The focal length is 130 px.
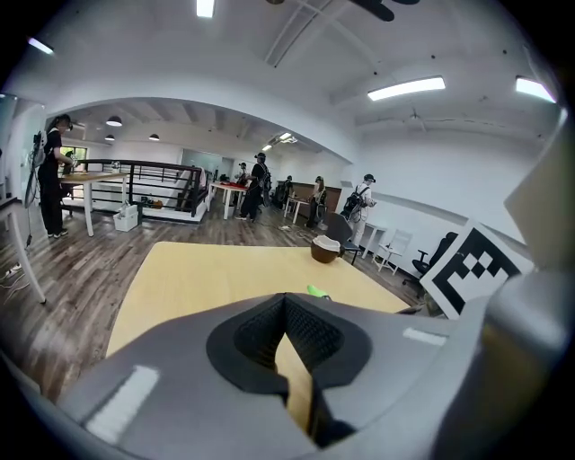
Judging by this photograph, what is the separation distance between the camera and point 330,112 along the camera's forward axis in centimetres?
261.8

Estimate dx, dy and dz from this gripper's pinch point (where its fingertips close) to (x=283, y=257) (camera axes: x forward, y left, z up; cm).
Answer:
(28.7, 1.2, -3.4)

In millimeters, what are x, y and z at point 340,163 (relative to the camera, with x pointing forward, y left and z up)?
(4165, -1869, 2207)

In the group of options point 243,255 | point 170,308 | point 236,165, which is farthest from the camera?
point 236,165

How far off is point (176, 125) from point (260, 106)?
443.9 cm

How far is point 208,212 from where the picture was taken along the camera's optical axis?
3.129 meters

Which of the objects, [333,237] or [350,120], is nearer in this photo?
[333,237]

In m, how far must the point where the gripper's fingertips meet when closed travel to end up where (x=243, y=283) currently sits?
0.175

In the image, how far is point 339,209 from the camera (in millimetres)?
3998

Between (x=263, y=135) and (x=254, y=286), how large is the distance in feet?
20.910

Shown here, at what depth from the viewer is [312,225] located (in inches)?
170.58

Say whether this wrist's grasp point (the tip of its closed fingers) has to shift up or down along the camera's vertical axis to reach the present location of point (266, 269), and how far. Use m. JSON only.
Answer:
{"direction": "down", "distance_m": 0.046}

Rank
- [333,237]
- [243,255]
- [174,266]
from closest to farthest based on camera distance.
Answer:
1. [174,266]
2. [243,255]
3. [333,237]

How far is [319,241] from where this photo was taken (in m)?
0.430

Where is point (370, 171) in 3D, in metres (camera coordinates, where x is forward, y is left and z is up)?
(3.103, -2.271, 1.512)

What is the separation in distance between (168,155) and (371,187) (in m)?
7.365

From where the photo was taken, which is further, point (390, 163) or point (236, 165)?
point (236, 165)

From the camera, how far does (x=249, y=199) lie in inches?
122.21

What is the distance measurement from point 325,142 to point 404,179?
2015mm

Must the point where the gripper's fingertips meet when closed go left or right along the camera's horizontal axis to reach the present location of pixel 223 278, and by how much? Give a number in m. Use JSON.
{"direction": "left", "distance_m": 0.128}

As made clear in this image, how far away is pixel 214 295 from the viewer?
20.0cm

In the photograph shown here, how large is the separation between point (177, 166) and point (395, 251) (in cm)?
438.7

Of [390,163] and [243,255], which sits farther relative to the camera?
[390,163]

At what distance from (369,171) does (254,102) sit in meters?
3.152

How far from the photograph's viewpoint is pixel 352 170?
11.242ft

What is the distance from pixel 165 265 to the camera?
21.5 centimetres

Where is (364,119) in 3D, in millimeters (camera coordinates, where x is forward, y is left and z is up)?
(2734, -2107, 2875)
